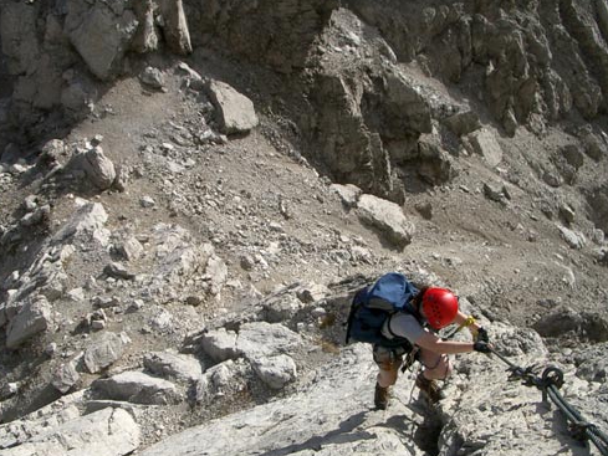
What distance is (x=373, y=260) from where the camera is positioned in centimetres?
1618

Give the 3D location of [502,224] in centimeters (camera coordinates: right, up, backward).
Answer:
(662, 12, -2194)

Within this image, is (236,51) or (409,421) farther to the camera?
(236,51)

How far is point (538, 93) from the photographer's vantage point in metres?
28.5

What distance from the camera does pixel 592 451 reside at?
471cm

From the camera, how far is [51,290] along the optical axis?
11326 millimetres

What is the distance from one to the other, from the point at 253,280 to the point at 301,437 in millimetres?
7451

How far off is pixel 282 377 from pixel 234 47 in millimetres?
12541

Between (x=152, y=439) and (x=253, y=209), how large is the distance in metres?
8.08

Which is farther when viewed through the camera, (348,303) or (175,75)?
(175,75)

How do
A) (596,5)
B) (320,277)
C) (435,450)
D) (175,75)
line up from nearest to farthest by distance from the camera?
(435,450) < (320,277) < (175,75) < (596,5)

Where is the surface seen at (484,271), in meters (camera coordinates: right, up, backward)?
(5.14, -1.24, -18.76)

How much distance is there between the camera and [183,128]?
53.3 ft

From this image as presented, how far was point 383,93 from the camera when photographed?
69.9 feet

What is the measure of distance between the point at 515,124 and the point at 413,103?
23.8ft

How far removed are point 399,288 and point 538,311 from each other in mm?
13095

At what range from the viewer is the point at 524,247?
21625mm

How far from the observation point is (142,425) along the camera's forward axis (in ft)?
26.7

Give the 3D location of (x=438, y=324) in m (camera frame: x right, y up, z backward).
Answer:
(1.17, -0.85, -5.74)

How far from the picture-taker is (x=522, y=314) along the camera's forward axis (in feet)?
57.7

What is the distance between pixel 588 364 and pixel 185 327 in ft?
22.1

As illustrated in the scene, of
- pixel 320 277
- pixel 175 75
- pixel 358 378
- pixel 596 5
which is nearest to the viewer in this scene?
pixel 358 378

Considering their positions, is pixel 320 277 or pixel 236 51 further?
pixel 236 51
